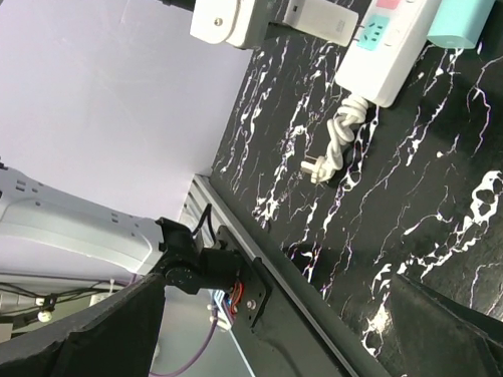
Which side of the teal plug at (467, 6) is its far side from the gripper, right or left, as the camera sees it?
right
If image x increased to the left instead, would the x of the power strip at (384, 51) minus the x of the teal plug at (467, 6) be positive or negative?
positive
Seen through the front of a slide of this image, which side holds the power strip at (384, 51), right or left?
right
